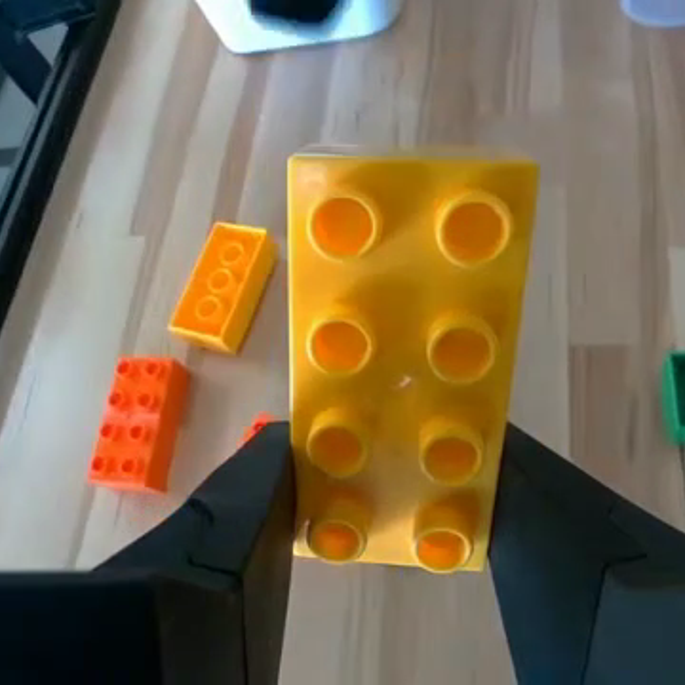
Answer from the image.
(1) If the yellow-orange block seen at <410, 225> stays put and the red-orange block seen at <130, 463> is nudged sideways toward it, is the red-orange block seen at <130, 463> nudged left or right?
Solution: right
(2) In a horizontally mirrored copy of this shot, the yellow-orange block seen at <410, 225> sits on which side of the red-orange block seen at <130, 463>, right or left?
Solution: left
